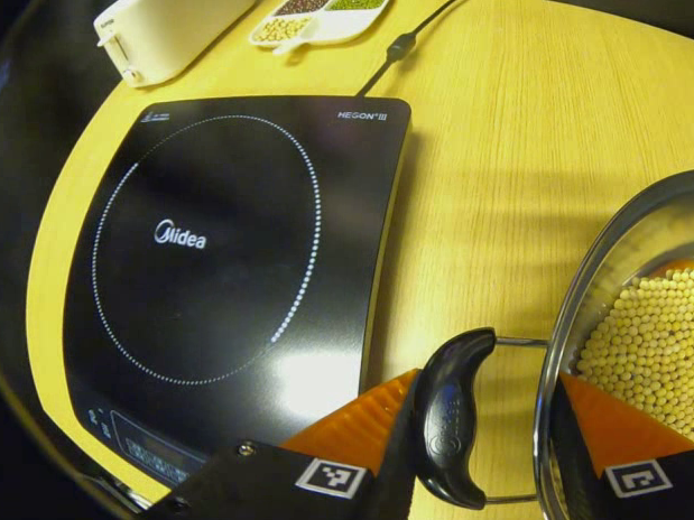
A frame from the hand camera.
the spot at pixel x=376, y=185 camera distance:
7.9 in
the spot at pixel x=674, y=128 camera distance:
8.0 in
the spot at pixel x=251, y=0 camera distance:
15.5 in
the spot at pixel x=348, y=295 camera distance:
7.3 in
